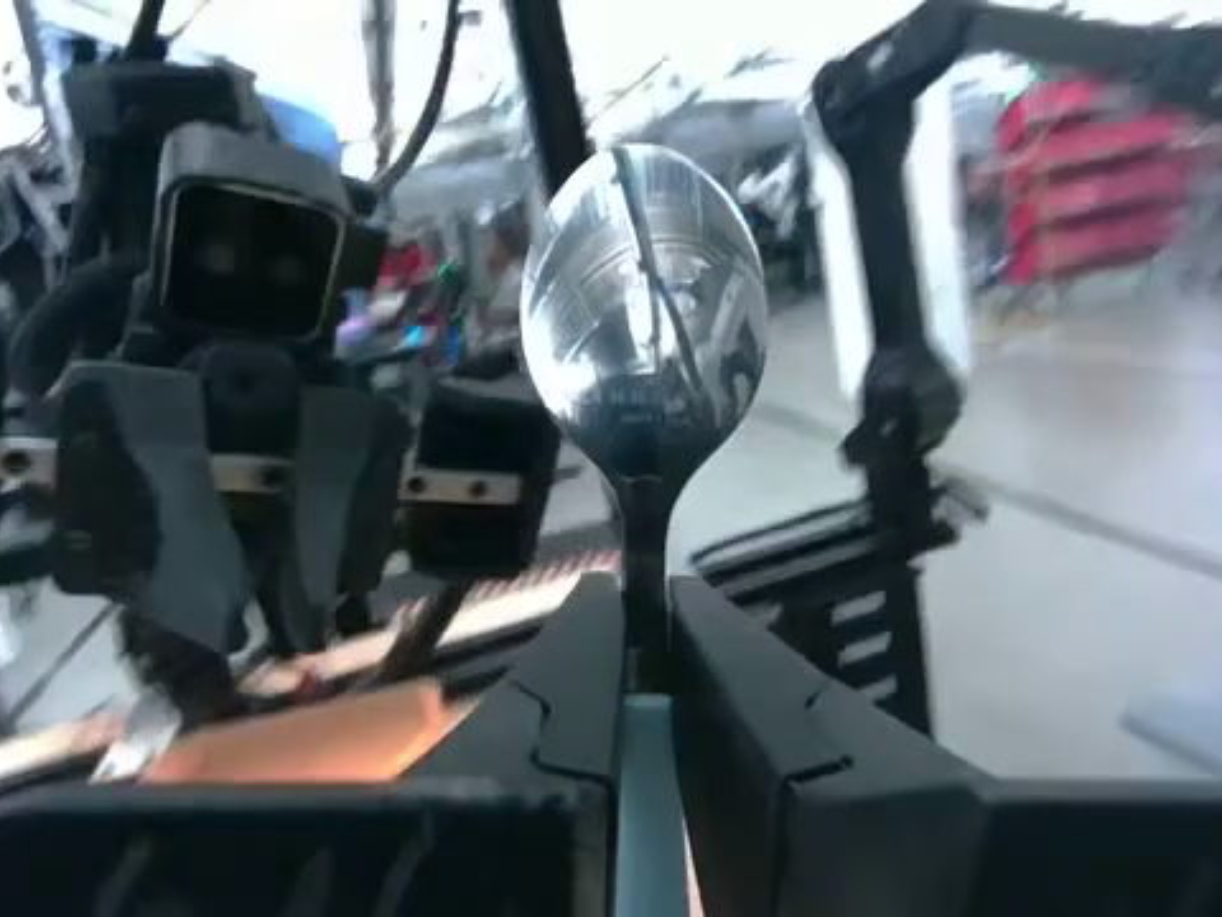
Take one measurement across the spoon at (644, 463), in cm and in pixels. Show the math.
Real size ≈ 6.7 cm
Edges: (644, 146), (644, 689)
Apparent size = 689 - 146 = 543 px
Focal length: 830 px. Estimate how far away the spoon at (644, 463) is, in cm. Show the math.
Depth = focal length × real size / apparent size = 830 × 6.7 / 543 = 10.2 cm
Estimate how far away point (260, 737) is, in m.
0.532
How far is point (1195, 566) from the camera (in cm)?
224.5
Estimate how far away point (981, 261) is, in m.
4.922
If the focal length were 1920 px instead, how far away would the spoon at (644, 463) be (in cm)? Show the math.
Depth = focal length × real size / apparent size = 1920 × 6.7 / 543 = 23.7 cm
